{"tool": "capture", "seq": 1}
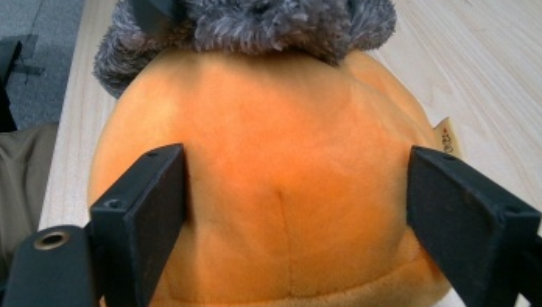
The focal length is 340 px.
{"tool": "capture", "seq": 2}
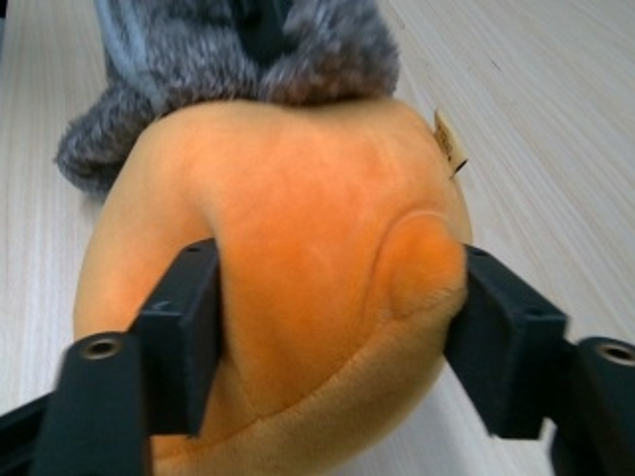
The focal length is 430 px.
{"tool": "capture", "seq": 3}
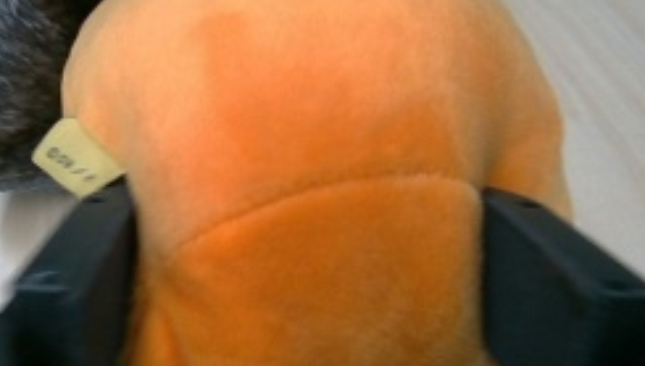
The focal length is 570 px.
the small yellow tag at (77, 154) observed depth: 9 cm.
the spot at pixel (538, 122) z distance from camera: 11 cm.
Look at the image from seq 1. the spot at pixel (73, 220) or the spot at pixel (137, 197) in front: The spot at pixel (137, 197).
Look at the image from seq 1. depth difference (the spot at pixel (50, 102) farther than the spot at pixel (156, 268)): 99 cm.
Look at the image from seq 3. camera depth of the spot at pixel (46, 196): 19 cm.
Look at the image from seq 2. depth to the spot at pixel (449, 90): 31 cm.
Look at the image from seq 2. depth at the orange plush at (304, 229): 8 cm.
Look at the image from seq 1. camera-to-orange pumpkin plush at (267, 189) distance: 8 cm.
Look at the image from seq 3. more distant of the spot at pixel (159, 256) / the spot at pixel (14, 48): The spot at pixel (14, 48).
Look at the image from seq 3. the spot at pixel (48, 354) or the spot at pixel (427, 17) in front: The spot at pixel (48, 354).
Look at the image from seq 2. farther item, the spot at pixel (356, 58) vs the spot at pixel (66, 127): The spot at pixel (66, 127).
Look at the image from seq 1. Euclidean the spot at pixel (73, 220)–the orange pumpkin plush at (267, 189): 13 cm.
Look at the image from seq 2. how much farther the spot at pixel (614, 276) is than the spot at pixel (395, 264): 16 cm.
